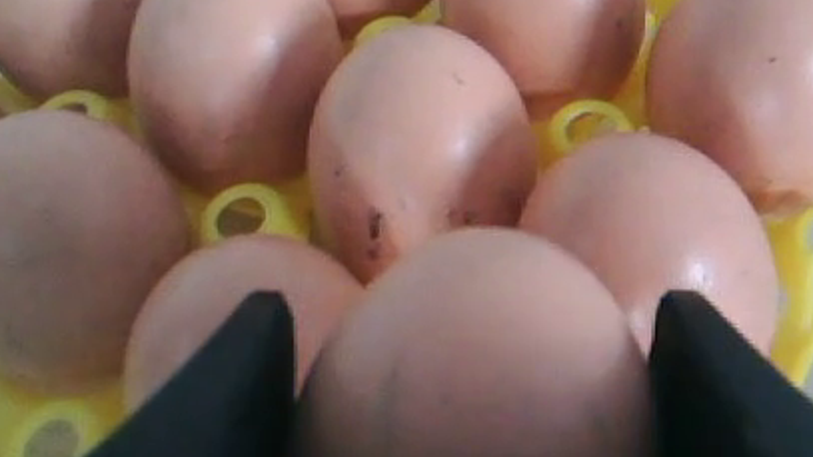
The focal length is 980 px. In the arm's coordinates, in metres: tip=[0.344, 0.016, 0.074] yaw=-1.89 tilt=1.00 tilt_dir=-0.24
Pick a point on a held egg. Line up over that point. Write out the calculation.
Held egg: pixel (474, 442)
Going straight down, the gripper lands at: (475, 362)
Offset right in the picture ≈ 0.002 m
Offset up in the picture ≈ -0.017 m
Picture right, in the arm's axes = (cos(yaw), sin(yaw)) = (cos(-1.89), sin(-1.89)) = (-0.314, -0.949)
Picture up, in the arm's axes = (-sin(yaw), cos(yaw)) = (0.949, -0.314)
Move = offset right × picture right + offset up × picture up = 0.002 × (-0.314, -0.949) + (-0.017) × (0.949, -0.314) = (-0.017, 0.003) m
New position = tip + move = (0.344, 0.016) + (-0.017, 0.003) = (0.327, 0.019) m
Distance to move = √((-0.017)² + 0.003²) = 0.017 m
Lined up before moving (within 0.02 m)? 0.017 < 0.02, so yes
